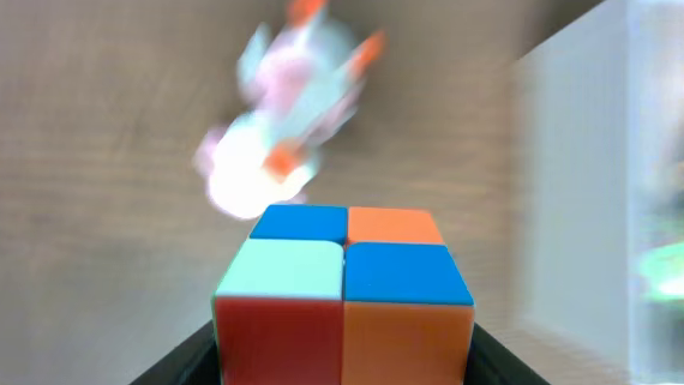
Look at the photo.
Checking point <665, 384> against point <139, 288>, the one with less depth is point <665, 384>.
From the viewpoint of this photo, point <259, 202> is 21.2 cm away.
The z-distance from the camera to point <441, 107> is 27.4 cm.
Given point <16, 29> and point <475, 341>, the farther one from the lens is point <16, 29>.
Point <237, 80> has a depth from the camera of 25.7 cm.
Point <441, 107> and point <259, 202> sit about 14.5 cm from each other.
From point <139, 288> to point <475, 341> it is 22.7 cm.
